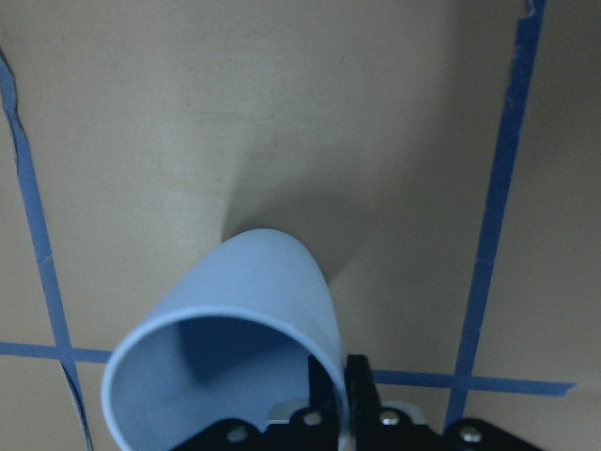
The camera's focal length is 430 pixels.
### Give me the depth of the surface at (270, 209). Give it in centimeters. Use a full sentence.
From where the picture was taken, the surface at (270, 209) is about 22.9 cm away.

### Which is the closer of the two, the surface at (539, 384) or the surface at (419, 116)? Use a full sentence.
For the surface at (539, 384) versus the surface at (419, 116), closer to the camera is the surface at (419, 116).

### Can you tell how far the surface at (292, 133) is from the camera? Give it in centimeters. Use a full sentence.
The range from the camera to the surface at (292, 133) is 21.4 cm.

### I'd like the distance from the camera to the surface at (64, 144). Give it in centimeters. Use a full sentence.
The depth of the surface at (64, 144) is 22.5 cm.

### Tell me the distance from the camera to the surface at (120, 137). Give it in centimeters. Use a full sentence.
From the viewpoint of this photo, the surface at (120, 137) is 22.2 cm away.

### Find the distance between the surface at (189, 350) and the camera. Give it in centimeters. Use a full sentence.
Along the camera's viewing axis, the surface at (189, 350) is 19.6 cm out.

